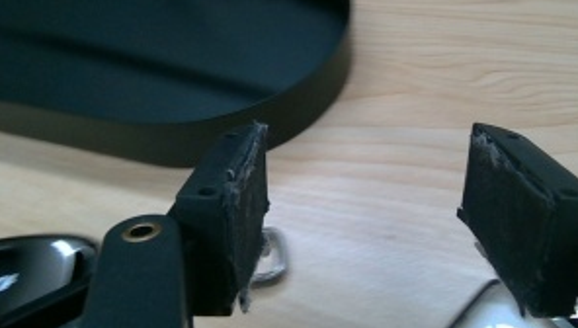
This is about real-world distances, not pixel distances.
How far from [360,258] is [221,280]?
0.287 ft

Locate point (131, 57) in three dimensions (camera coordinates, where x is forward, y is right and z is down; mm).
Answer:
(248, -89, -61)

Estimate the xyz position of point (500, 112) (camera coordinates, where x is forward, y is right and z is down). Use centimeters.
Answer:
(18.9, 9.9, -2.4)

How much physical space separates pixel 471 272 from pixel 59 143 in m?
0.190

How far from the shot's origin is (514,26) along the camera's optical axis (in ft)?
0.737

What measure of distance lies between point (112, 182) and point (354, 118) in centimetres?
11.3

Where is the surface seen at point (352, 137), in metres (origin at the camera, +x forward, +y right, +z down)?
(0.192, 0.029, -0.012)

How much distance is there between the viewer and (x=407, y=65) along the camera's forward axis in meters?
0.217

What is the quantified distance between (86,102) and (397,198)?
168mm

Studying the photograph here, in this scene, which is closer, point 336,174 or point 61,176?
point 336,174

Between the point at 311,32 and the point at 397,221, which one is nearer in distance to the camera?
the point at 397,221

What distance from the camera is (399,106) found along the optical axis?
0.656ft

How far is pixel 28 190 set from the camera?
0.200m

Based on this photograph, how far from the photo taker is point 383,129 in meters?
0.192

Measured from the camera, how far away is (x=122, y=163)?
0.202m

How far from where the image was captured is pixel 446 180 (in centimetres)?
17.1

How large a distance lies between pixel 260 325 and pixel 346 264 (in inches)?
1.43

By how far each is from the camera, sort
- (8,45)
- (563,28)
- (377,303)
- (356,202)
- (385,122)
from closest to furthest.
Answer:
(377,303) → (356,202) → (385,122) → (563,28) → (8,45)

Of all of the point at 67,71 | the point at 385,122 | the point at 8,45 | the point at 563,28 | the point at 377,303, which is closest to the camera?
the point at 377,303

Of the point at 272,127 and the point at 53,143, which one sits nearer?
the point at 272,127

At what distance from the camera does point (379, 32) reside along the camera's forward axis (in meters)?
0.237

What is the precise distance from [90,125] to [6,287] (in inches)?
2.65

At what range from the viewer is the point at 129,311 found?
5.7 centimetres
